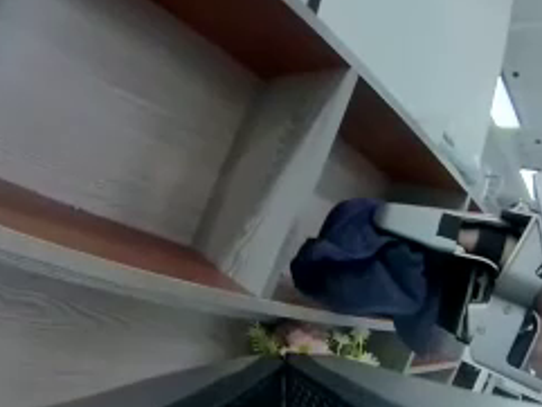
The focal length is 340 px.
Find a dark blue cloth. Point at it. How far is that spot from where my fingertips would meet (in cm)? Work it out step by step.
Where the fingertips would meet: at (311, 336), depth ≈ 11.0 cm
Dark blue cloth: at (358, 270), depth ≈ 27.6 cm
Forward = object depth − fingertip depth = 27.6 − 11.0 = 16.6 cm
Right of the fingertips ≈ 5.1 cm
Down from the fingertips ≈ 2.2 cm
Total distance = √(forward² + right² + down²) = √(16.6² + 5.1² + 2.2²) = 17.5 cm
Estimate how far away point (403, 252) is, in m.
0.260
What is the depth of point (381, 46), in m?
0.486
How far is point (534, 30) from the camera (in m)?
2.017
